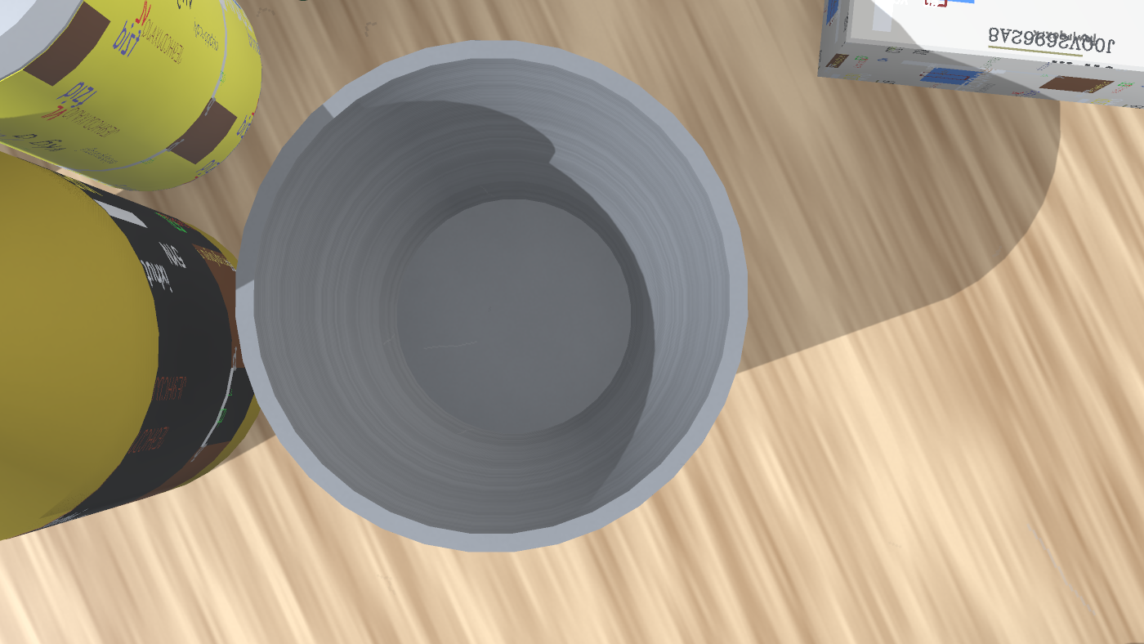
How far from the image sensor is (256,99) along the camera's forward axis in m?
0.364

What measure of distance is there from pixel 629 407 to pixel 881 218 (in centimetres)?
8.5

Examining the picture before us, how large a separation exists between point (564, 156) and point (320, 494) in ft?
0.337

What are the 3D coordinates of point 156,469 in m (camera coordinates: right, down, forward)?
(-0.077, 0.027, 0.301)

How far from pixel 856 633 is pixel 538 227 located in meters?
0.117

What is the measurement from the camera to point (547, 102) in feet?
0.947

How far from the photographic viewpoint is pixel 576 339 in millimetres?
366

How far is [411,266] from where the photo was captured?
0.367 meters

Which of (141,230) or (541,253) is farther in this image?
(541,253)

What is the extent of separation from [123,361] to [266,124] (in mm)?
131

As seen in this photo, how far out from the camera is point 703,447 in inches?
14.54

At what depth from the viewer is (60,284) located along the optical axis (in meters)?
0.242

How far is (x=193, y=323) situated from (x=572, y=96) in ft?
0.263

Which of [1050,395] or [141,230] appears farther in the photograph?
[1050,395]

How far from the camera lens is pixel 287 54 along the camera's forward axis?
0.372 m

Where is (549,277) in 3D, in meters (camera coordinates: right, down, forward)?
(-0.005, -0.010, 0.366)

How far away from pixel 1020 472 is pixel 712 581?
74mm

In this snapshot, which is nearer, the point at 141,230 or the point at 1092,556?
the point at 141,230

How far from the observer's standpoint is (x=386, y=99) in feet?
0.899

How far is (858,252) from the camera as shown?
0.371 m

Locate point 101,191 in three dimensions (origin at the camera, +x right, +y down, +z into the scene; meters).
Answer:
(-0.085, -0.023, 0.293)
